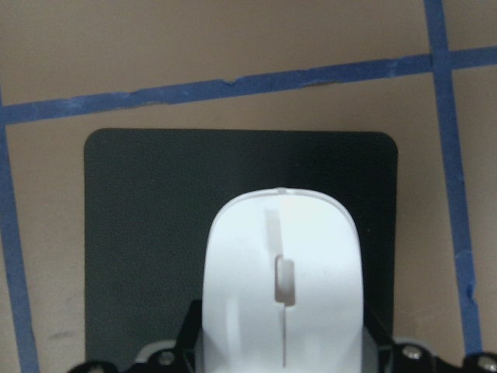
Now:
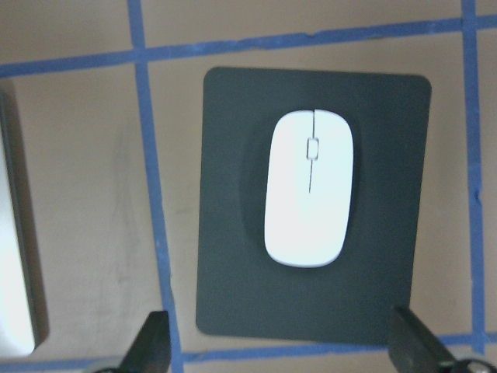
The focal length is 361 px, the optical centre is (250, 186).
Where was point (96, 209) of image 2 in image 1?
out of view
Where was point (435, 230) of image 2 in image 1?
out of view
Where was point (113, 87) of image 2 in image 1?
out of view
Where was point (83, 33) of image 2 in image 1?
out of view
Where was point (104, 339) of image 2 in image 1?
out of view
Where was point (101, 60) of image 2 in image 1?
out of view
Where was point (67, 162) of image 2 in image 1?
out of view
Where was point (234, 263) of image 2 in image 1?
out of view
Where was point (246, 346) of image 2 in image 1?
out of view
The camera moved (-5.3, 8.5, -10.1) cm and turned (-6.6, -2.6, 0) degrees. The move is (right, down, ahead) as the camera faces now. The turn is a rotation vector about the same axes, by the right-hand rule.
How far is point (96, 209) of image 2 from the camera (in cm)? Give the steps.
Same point in image 1: out of view, so can't triangulate
Depth by eye ≈ 31.6 cm
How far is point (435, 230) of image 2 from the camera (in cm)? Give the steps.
Same point in image 1: out of view, so can't triangulate
Depth by eye ≈ 30.7 cm
